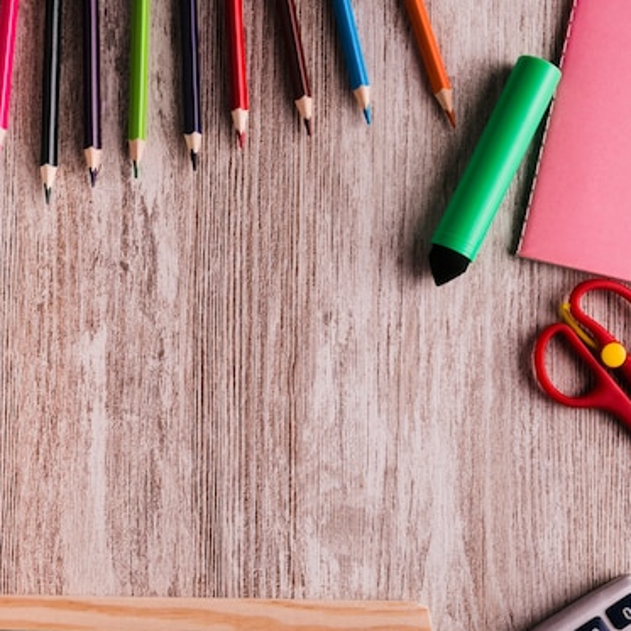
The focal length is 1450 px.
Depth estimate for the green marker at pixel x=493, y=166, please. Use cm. 54.3 cm
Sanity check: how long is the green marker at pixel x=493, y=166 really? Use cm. 9.3 cm
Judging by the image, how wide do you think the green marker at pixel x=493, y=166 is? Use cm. 1.6 cm
